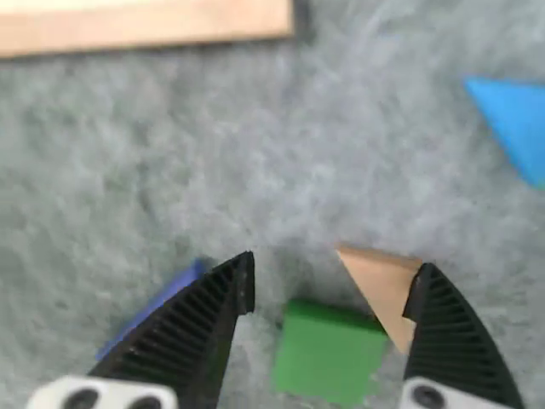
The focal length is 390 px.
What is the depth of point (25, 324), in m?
0.167
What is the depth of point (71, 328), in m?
0.167
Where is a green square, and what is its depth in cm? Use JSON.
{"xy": [332, 348], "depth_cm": 14.4}
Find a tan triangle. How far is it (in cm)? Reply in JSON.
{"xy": [383, 276], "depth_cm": 12.8}
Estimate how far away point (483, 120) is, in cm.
11.2
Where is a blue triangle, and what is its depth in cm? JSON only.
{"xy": [512, 106], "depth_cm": 10.1}
